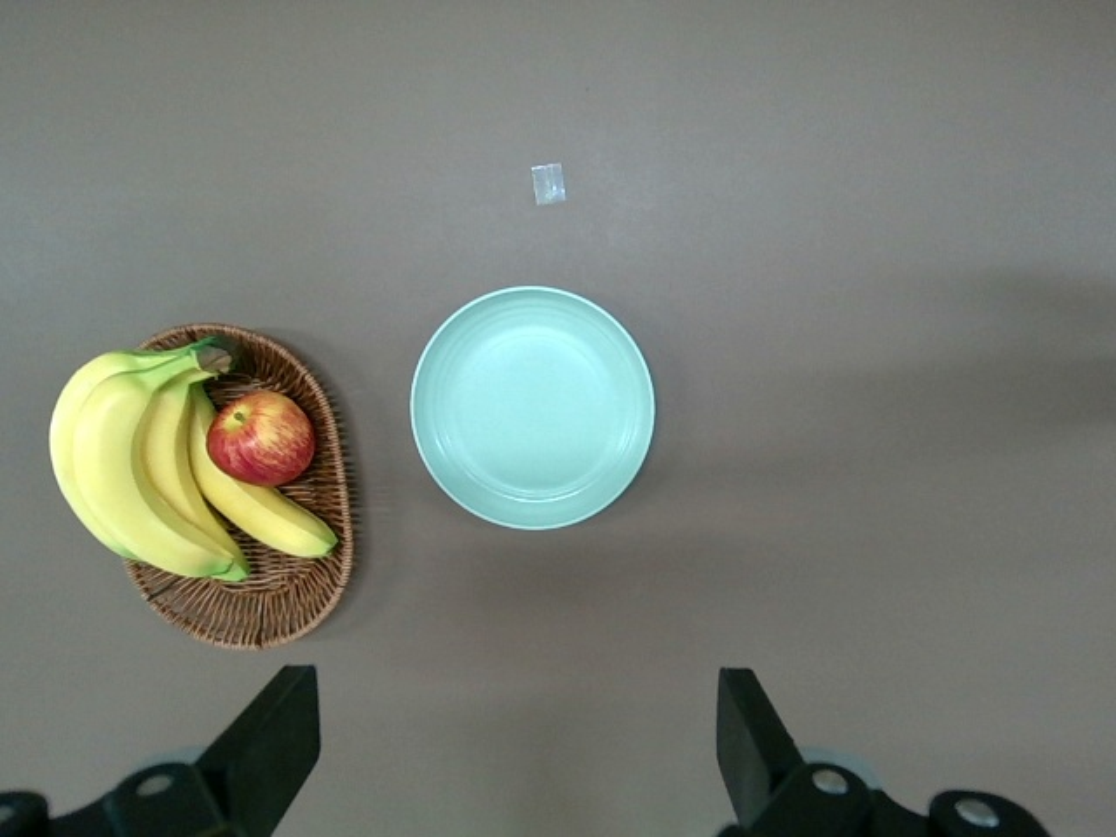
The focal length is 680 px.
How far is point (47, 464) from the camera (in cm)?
60.1
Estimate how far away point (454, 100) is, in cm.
53.4
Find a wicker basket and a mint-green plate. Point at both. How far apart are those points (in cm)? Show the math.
Wicker basket: pixel (262, 611), depth ≈ 59.8 cm
Mint-green plate: pixel (532, 396), depth ≈ 56.4 cm
Gap across the image ≈ 30.7 cm
Depth gap = 59.8 − 56.4 = 3.4 cm
Distance = √(gap across the image² + depth gap²) = √(30.7² + 3.4²) = 30.9 cm
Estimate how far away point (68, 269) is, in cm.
57.1
